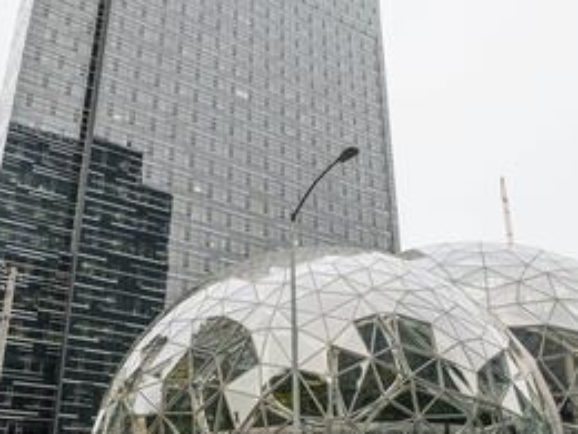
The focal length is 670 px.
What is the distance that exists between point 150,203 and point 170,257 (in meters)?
6.84

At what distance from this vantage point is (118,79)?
84.9 m

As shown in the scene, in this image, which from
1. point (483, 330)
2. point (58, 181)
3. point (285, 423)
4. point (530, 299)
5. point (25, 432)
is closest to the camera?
point (285, 423)

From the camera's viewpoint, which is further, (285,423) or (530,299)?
(530,299)

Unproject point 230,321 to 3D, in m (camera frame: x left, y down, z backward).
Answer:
(2.05, 3.75, -23.59)

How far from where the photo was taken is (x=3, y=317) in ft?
58.8

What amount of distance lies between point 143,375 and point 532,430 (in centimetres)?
1424

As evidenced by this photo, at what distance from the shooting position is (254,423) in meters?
20.1

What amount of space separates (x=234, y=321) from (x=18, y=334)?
50853 millimetres

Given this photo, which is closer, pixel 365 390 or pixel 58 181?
pixel 365 390

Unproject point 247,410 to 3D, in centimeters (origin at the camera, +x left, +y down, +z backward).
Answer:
(127, 602, -2029)

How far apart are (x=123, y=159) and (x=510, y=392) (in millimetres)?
64311

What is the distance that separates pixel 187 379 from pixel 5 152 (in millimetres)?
59332

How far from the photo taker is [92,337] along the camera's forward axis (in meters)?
69.2

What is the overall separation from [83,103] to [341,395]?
229 feet

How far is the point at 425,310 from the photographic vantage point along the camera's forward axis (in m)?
23.8

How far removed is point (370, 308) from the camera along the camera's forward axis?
912 inches

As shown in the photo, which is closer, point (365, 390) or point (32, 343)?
point (365, 390)

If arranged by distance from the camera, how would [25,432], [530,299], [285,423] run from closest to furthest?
[285,423], [530,299], [25,432]

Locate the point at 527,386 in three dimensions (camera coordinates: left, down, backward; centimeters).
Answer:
(-885, 624, -2342)

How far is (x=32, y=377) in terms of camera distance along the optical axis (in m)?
66.2

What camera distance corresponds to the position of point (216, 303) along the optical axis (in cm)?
2548

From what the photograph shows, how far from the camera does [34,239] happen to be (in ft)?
238
